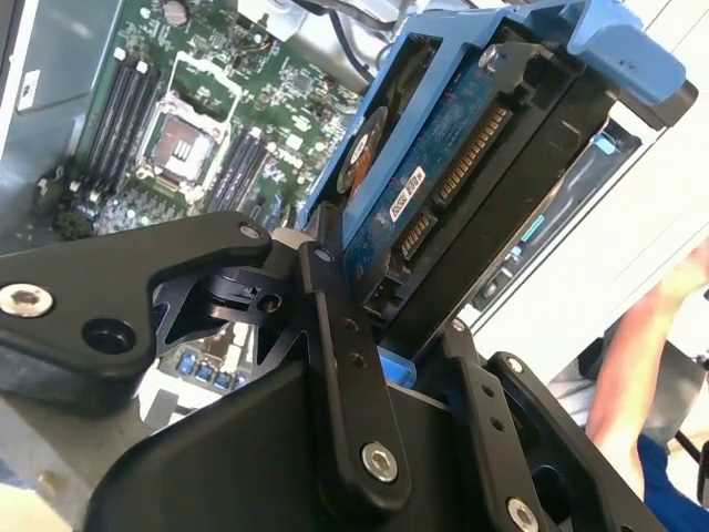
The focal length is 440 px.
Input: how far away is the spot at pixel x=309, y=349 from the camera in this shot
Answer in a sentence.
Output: Along the camera's viewing axis, the spot at pixel x=309, y=349 is 3.4 inches out.
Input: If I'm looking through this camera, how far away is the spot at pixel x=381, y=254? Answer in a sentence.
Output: Relative to the camera, the spot at pixel x=381, y=254 sits at a depth of 4.5 inches.
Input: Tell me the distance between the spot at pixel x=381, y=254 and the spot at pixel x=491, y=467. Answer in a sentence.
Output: The spot at pixel x=381, y=254 and the spot at pixel x=491, y=467 sit about 2.2 inches from each other.
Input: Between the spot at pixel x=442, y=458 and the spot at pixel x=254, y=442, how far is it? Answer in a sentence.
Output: The estimated distance from the spot at pixel x=442, y=458 to the spot at pixel x=254, y=442 is 1.4 inches.
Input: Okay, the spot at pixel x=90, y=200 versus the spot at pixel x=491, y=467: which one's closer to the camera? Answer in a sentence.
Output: Of the spot at pixel x=491, y=467 and the spot at pixel x=90, y=200, the one nearer the lens is the spot at pixel x=491, y=467.
